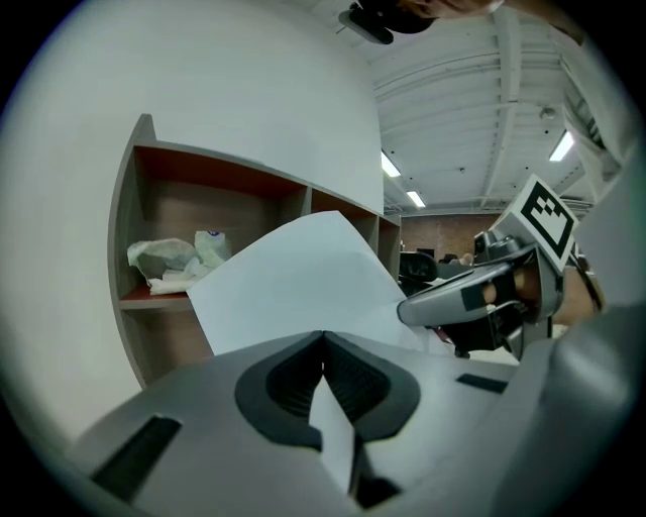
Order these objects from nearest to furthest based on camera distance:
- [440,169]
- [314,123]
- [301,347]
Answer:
[301,347] < [314,123] < [440,169]

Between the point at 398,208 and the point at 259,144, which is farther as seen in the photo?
the point at 398,208

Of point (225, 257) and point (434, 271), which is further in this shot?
point (434, 271)

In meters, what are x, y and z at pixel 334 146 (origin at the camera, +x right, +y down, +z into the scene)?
(0.046, -0.448, 0.527)

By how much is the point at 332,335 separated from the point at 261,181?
0.291 m

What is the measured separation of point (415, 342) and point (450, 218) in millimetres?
5629

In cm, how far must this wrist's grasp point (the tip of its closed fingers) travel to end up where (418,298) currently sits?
8.0

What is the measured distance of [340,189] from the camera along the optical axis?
1.846 ft

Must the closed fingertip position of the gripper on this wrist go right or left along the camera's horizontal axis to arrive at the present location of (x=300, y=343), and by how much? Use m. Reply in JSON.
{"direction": "left", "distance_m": 0.022}

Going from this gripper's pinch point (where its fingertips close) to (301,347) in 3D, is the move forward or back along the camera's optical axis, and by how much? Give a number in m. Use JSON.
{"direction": "back", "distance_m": 0.029}

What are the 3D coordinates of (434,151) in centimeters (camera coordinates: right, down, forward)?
(187.9, -180.6, 191.0)

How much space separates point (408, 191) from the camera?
9.770 ft

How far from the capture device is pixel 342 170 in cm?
56.7

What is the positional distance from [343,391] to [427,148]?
313.3 centimetres

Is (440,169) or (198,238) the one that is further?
(440,169)

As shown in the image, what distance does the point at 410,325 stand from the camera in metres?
0.128

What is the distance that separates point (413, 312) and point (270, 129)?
52.8 centimetres

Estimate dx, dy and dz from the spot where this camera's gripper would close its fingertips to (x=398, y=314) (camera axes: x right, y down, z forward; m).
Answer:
(0.067, 0.002, 0.027)

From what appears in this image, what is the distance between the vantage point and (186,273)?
0.169m

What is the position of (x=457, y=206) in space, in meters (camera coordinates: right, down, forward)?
(4.180, -1.629, 3.679)

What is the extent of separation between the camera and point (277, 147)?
36.9 centimetres

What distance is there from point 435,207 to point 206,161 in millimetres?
5621

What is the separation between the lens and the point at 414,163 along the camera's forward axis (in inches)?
93.26

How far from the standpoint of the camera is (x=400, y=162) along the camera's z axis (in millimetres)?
2429

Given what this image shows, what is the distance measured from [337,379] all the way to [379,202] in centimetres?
86.1

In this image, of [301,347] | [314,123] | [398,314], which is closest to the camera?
[301,347]

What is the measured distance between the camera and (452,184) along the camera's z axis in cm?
274.7
